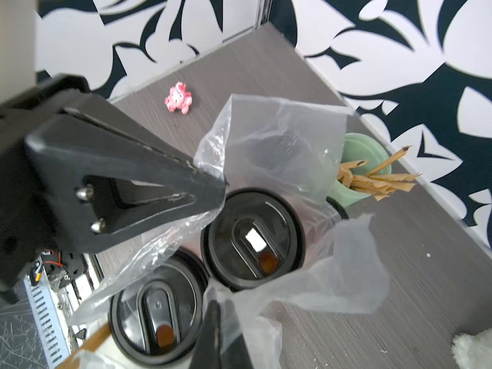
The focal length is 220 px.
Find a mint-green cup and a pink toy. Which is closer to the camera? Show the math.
Mint-green cup: pixel (361, 148), depth ≈ 38.8 cm
Pink toy: pixel (179, 99), depth ≈ 54.8 cm
Comparison: 38.8 < 54.8
Closer: mint-green cup
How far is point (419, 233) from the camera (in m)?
0.48
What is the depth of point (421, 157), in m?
0.53
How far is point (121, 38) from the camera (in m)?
0.55
